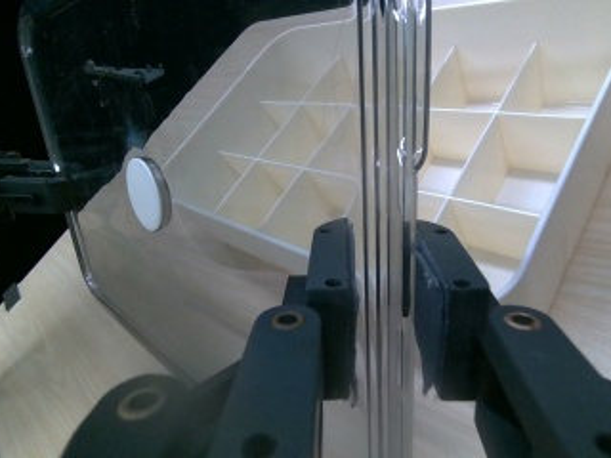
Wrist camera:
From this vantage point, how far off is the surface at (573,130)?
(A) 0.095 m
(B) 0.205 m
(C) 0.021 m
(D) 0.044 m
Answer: (B) 0.205 m
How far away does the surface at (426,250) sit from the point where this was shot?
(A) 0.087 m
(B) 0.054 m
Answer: (A) 0.087 m
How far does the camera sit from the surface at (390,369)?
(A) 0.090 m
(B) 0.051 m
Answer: (A) 0.090 m
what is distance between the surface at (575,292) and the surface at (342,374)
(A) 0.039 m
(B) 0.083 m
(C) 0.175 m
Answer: (C) 0.175 m
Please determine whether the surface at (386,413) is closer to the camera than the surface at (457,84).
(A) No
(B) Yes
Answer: (B) Yes
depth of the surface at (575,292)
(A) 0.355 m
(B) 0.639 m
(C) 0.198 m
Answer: (C) 0.198 m
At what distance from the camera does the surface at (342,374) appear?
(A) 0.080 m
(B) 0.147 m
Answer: (A) 0.080 m
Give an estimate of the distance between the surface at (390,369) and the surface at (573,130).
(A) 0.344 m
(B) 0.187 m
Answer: (B) 0.187 m
